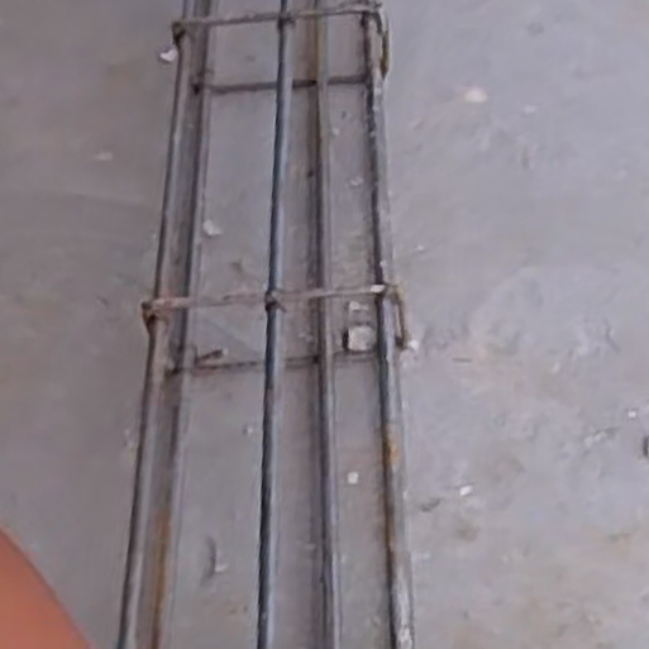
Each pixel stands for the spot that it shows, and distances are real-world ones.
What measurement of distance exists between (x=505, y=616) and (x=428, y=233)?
0.862 feet

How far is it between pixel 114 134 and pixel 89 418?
0.240m

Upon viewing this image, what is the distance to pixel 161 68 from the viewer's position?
82.5cm

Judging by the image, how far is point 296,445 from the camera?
25.30 inches

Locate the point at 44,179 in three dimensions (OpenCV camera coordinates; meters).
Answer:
(-0.219, -0.116, 0.799)

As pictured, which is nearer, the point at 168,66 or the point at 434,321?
the point at 434,321

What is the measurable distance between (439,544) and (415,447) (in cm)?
6.2

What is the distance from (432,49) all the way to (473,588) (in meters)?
0.444

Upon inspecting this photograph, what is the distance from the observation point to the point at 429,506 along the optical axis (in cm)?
61.0

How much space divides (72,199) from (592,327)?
1.322 ft

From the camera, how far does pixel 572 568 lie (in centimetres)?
58.4

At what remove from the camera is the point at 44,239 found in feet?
2.524

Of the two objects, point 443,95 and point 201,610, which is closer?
point 201,610

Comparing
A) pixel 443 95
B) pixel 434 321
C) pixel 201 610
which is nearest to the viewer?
pixel 201 610

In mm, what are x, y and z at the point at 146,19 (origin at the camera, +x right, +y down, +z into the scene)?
(-154, -265, 857)

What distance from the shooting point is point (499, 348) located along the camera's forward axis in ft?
2.156

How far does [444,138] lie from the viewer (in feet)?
2.451

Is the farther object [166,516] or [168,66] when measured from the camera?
[168,66]

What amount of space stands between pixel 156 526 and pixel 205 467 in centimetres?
5.3

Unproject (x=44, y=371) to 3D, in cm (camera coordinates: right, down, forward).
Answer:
(-18.9, 3.0, 70.7)

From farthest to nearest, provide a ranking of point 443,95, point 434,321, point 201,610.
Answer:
point 443,95 > point 434,321 > point 201,610

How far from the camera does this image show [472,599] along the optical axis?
58.1 cm

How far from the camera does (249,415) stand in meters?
0.660
